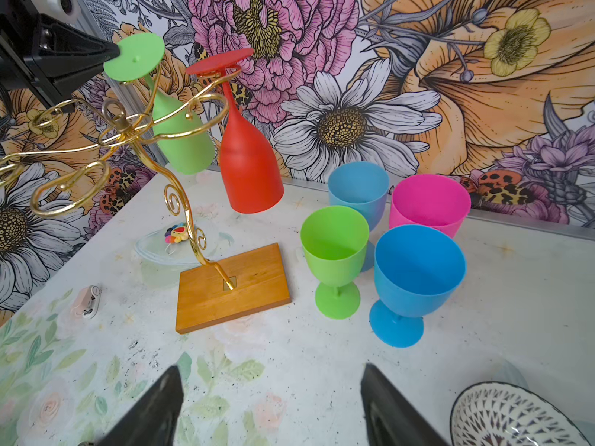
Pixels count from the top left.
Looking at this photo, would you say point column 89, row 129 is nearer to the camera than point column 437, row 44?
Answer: No.
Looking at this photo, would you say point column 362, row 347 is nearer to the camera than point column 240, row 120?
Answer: No.
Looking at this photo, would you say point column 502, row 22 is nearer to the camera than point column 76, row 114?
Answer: Yes.
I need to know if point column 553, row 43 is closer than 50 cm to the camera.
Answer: Yes.
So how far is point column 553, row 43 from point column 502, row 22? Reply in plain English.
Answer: Between point column 553, row 43 and point column 502, row 22, the distance is 6.1 cm.
